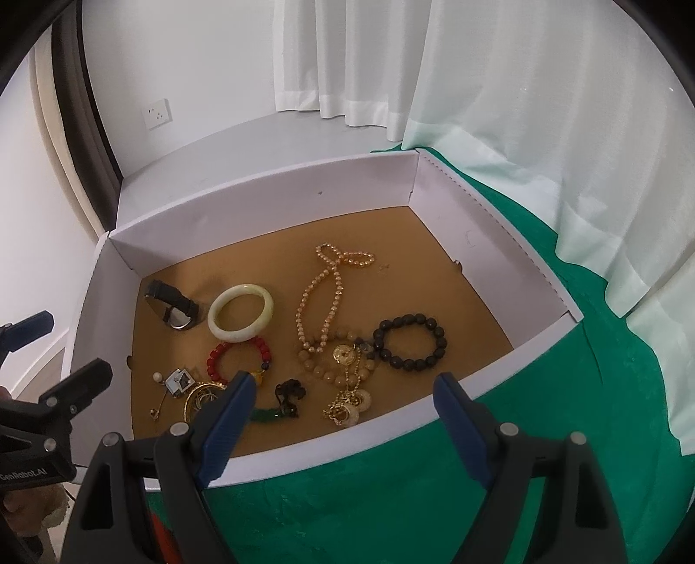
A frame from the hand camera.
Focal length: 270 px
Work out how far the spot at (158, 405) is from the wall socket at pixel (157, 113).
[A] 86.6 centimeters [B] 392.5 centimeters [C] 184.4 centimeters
A
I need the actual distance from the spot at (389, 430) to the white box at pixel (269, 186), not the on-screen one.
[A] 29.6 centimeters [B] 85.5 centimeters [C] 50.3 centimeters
A
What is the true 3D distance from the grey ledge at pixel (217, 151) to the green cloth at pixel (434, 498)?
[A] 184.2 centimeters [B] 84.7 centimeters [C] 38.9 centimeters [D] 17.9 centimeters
B
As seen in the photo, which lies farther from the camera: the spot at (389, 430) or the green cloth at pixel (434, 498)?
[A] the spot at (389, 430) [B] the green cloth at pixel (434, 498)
B
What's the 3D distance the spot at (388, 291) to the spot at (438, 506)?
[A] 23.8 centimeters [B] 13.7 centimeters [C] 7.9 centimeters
A
